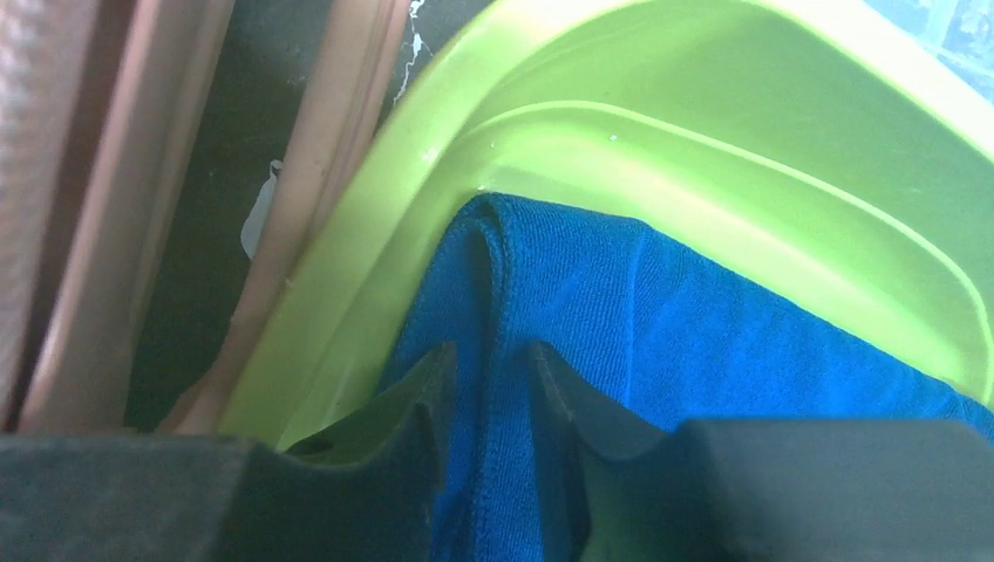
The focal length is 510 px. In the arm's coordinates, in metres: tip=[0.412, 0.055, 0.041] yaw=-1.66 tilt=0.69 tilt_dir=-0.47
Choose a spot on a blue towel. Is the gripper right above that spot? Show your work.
Blue towel: at (678, 336)
Going straight down, the gripper lands at: (491, 351)
Gap right in the image ≈ 0.069 m
Gap up in the image ≈ -0.004 m
Image right, in the arm's axes = (cos(yaw), sin(yaw)) = (cos(-1.66), sin(-1.66)) = (-0.089, -0.996)
Image up, in the arm's axes = (-sin(yaw), cos(yaw)) = (0.996, -0.089)
Move = gap right · image right + gap up · image up = 0.069 · (-0.089, -0.996) + (-0.004) · (0.996, -0.089) = (-0.010, -0.068) m
Target = tip + move = (0.412, 0.055) + (-0.010, -0.068) = (0.402, -0.013) m
Length of the move = √((-0.010)² + (-0.068)²) = 0.069 m
Lined up (within 0.02 m)? 0.069 ≥ 0.02, so no
